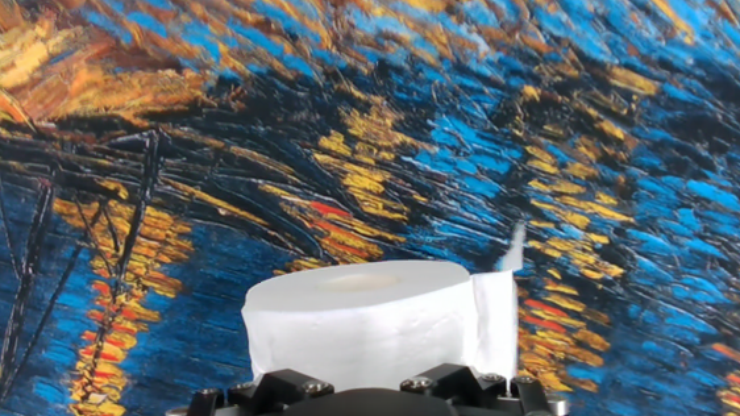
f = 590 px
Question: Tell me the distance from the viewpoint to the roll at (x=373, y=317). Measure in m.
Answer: 0.208 meters

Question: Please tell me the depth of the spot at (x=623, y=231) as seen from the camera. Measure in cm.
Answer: 37.1 centimeters

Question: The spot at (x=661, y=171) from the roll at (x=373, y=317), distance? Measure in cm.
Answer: 25.3 centimeters

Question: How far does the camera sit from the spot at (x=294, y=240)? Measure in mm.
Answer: 355 millimeters

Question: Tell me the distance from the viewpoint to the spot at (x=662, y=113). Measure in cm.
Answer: 37.5 centimeters

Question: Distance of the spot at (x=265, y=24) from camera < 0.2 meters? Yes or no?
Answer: no

